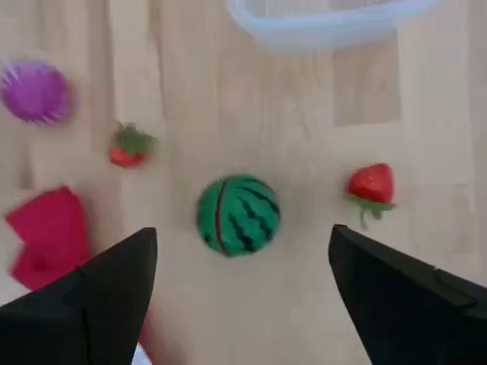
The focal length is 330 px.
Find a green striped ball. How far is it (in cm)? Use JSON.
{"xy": [237, 215], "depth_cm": 22.3}
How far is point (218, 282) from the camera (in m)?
0.282
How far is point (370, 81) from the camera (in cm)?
25.1
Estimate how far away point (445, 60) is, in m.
0.239
